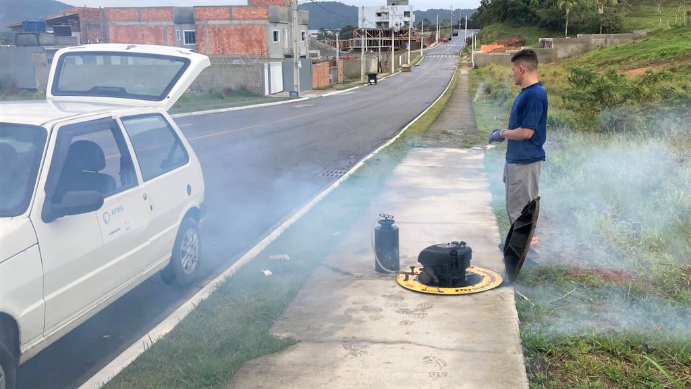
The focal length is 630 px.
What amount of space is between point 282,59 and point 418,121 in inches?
1576

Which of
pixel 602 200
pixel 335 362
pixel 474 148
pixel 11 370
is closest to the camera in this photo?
pixel 11 370

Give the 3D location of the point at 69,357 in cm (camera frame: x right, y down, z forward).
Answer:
(-202, 119, 463)

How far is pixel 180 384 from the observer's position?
4.03 m

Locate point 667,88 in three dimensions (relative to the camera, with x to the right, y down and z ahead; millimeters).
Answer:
(8162, -2681, 16109)

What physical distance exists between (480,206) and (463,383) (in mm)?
4967

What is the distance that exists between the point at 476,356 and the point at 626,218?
13.3 feet

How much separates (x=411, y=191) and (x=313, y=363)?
5733mm

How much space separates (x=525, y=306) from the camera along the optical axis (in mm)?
5246

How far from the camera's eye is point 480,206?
28.7 ft

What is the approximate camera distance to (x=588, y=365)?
13.8ft

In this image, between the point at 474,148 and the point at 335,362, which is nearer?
the point at 335,362

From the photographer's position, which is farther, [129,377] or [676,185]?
[676,185]

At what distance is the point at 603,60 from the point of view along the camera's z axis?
4769cm

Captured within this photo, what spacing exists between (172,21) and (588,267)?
62.3 m

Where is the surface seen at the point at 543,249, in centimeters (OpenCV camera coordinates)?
(210, 58, 673)

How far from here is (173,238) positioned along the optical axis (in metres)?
5.68

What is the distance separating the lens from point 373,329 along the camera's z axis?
4.88 m

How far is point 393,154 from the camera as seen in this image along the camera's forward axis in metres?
13.5

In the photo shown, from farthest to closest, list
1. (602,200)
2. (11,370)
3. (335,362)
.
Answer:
(602,200), (335,362), (11,370)

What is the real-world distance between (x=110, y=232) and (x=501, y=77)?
3889 cm

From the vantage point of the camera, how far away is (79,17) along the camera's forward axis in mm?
67188

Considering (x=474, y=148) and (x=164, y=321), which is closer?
(x=164, y=321)
